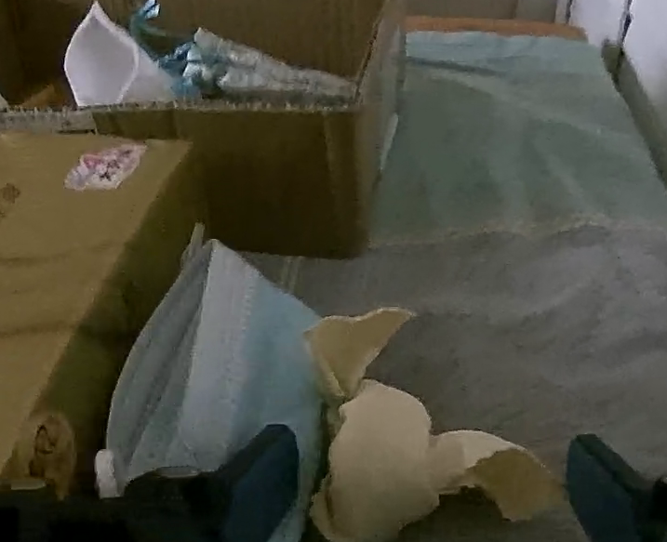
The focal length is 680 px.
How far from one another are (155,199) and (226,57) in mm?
102

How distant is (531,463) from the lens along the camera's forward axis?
0.498ft

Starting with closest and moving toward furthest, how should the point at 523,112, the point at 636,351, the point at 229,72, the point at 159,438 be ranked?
the point at 159,438 < the point at 636,351 < the point at 229,72 < the point at 523,112

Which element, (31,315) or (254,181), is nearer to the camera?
(31,315)

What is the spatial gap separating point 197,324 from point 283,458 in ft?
0.165

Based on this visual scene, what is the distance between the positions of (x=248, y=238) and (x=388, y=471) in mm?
122

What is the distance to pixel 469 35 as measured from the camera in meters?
0.384

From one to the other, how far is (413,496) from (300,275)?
110 mm

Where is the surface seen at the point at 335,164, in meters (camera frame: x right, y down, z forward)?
(0.000, -0.034, 0.218)

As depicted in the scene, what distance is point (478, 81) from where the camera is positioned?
0.341 metres

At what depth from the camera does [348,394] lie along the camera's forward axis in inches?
6.40

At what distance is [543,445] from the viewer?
177 mm

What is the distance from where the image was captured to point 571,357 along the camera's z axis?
0.197 meters

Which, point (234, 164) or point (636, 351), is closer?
point (636, 351)

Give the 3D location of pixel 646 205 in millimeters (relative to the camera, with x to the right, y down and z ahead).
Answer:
(123, -27, 255)

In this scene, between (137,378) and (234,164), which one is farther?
(234,164)

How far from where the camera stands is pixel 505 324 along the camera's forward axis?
211mm

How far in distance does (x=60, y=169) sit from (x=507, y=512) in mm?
158

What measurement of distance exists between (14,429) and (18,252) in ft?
0.185

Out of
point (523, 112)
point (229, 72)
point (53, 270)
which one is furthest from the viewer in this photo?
point (523, 112)

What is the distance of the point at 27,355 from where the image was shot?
144 millimetres

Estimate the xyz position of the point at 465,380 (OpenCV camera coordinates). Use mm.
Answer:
(38, 32, 196)

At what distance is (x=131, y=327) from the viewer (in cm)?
17.7
